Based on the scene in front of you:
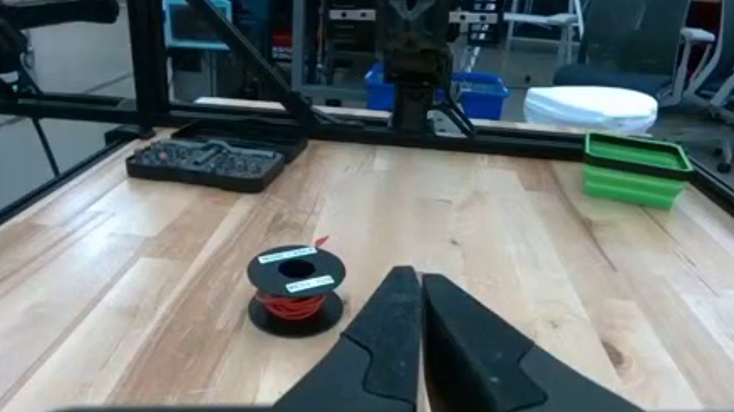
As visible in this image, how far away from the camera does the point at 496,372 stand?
0.217 ft

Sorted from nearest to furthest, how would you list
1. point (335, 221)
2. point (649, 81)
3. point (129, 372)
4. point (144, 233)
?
point (129, 372), point (144, 233), point (335, 221), point (649, 81)

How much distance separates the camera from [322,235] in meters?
0.491

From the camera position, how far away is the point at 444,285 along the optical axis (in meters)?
0.097

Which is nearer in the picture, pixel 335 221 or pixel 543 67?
pixel 335 221

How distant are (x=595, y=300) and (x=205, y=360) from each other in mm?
292

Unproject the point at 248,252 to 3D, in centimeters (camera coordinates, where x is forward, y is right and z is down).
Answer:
(45.8, -10.0, 3.9)

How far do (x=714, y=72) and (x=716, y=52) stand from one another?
0.159 m

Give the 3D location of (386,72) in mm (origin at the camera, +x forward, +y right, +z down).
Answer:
(723, 25, -178)

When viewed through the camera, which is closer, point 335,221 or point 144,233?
point 144,233

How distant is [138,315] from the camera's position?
0.370 metres

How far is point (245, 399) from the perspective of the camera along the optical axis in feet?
1.008

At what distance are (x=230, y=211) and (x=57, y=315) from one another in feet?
0.628

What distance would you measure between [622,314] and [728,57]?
332.5cm

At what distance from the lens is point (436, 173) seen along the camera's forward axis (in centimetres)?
65.7

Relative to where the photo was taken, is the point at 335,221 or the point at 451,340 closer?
the point at 451,340

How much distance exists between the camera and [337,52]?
10.831 feet

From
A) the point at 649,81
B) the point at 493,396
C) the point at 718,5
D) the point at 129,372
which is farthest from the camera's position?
the point at 718,5

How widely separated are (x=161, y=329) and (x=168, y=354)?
1.06 inches

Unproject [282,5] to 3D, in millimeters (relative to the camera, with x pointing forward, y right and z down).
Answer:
(2580, -406, -957)

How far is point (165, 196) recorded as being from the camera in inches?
21.40

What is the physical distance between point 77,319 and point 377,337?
13.85 inches

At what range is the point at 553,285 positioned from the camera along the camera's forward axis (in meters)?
0.438
